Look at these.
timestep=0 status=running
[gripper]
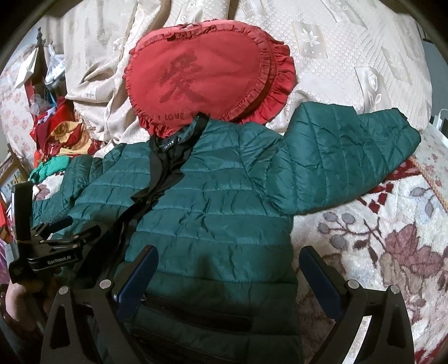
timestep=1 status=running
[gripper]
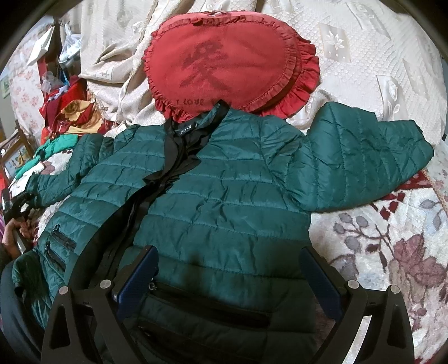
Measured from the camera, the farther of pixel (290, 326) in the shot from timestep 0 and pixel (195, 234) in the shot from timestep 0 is pixel (195, 234) in the shot from timestep 0.
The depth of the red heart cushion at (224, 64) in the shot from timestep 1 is 28.7 cm.
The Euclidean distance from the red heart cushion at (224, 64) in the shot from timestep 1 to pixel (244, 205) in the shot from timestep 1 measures 30.1 cm.
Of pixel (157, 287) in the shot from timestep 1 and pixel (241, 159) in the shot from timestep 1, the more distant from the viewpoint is pixel (241, 159) in the shot from timestep 1.
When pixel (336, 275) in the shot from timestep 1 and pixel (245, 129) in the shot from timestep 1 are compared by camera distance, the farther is pixel (245, 129) in the shot from timestep 1.
